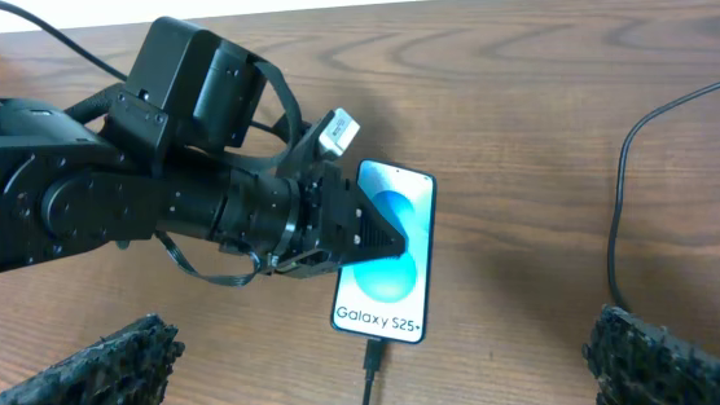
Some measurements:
Q1. Let me know the depth of the spot at pixel column 523, row 175.
A1. About 38.5 centimeters

Q2. From this vantage point, how far off is the spot at pixel column 495, row 322?
A2. About 32.5 centimeters

Q3. How far does the spot at pixel column 343, row 386 lie from the point of view of this shot?
A3. About 32.8 centimeters

